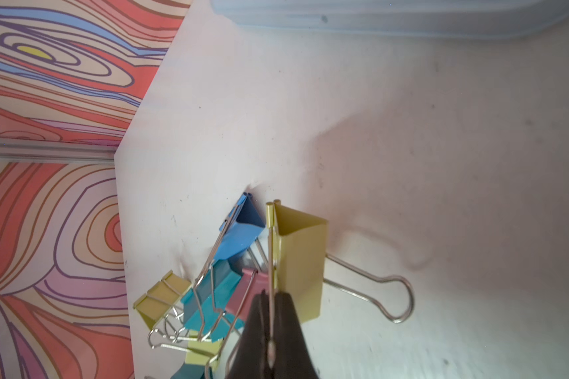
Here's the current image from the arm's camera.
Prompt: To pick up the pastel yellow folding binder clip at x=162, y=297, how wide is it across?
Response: 32 mm

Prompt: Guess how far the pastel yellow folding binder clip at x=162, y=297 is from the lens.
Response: 243 mm

